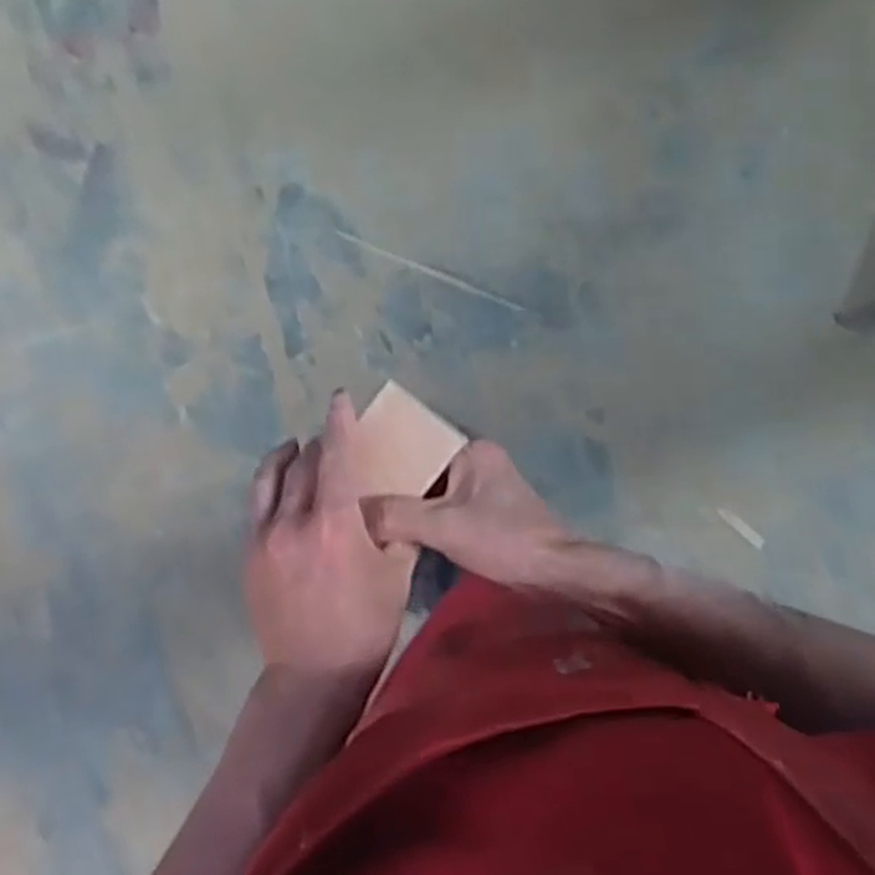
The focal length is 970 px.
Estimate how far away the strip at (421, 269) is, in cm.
149.2
